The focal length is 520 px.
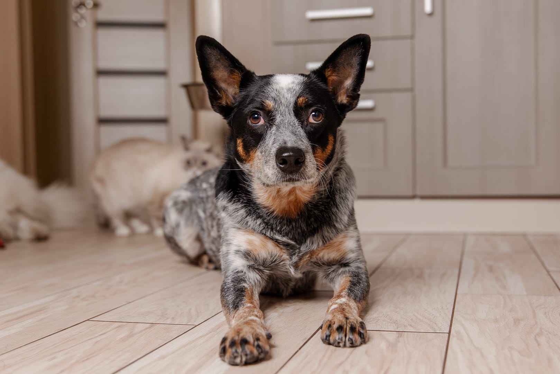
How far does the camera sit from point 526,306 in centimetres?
155

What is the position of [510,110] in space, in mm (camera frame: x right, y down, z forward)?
(1449, -478, 3244)

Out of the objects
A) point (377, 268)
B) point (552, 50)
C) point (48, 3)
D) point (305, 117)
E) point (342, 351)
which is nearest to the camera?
point (342, 351)

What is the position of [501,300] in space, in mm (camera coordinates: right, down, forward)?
(701, 358, 1632)

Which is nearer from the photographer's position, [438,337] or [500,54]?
[438,337]

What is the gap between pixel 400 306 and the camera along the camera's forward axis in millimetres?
1575

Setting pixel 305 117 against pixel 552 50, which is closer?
pixel 305 117

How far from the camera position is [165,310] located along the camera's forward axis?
1588 millimetres

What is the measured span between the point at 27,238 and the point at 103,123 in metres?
1.61

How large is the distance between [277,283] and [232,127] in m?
0.54

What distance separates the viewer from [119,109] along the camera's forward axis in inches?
183

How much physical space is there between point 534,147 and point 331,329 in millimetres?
2558

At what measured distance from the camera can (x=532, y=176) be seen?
3260 millimetres

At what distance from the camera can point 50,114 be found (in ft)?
15.5

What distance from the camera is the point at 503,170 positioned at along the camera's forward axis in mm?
3285

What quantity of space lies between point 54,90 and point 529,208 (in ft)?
13.3

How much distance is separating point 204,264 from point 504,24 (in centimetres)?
238

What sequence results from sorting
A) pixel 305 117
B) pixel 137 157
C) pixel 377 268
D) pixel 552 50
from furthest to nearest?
1. pixel 137 157
2. pixel 552 50
3. pixel 377 268
4. pixel 305 117

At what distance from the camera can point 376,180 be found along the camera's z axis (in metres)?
3.43

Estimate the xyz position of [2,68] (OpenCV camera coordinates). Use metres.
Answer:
(-2.26, -0.97, 4.21)

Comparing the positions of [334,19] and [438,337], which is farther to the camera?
[334,19]

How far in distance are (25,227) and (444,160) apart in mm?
2747

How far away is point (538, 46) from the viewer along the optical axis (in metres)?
3.19
